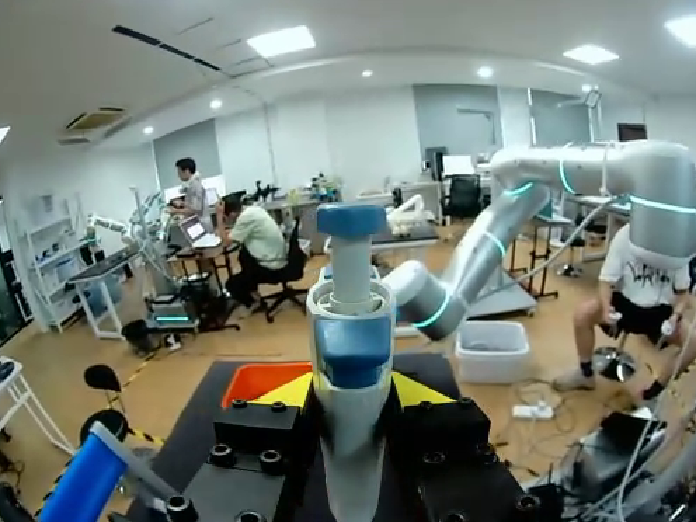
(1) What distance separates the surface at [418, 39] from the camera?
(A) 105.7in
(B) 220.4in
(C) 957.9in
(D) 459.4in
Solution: A
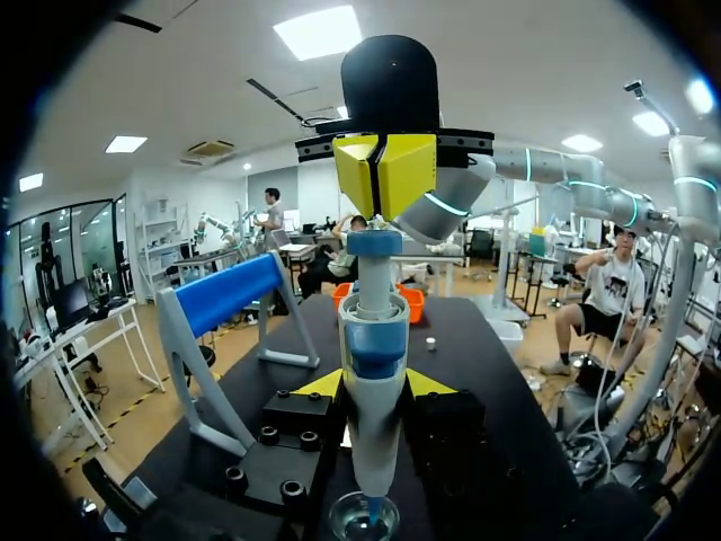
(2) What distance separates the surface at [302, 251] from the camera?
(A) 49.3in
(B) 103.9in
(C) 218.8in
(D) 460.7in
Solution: B
